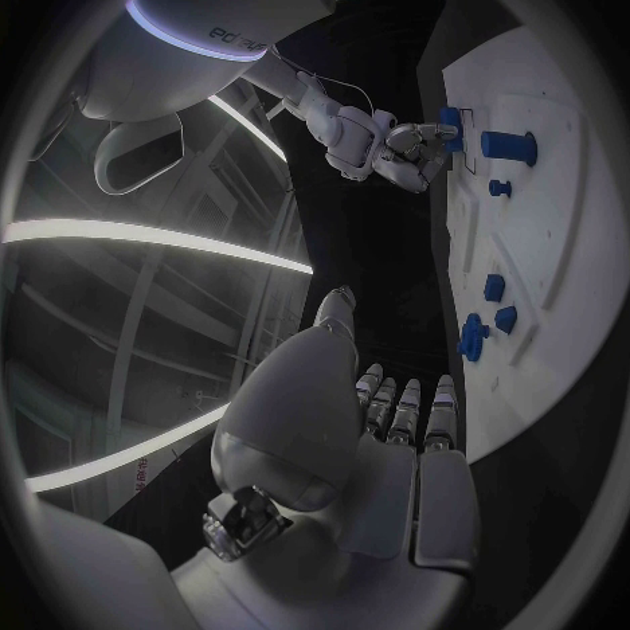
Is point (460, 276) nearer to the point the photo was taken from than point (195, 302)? Yes.
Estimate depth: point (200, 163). Roughly 2.08 m.
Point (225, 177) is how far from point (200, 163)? Roughly 0.47 m.
